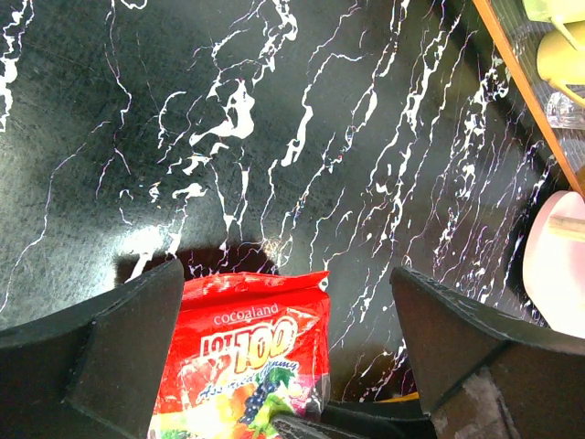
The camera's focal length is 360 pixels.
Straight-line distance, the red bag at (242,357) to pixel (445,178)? Around 0.300m.
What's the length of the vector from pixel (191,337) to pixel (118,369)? Looks like 0.124m.
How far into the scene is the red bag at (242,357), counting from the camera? Somewhere near 0.224m.
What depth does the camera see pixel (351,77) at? Somewhere near 0.300m.
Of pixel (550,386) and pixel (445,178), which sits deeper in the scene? That's pixel (445,178).
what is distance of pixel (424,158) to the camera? I'd estimate 0.373m.
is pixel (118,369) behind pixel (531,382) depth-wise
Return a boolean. True
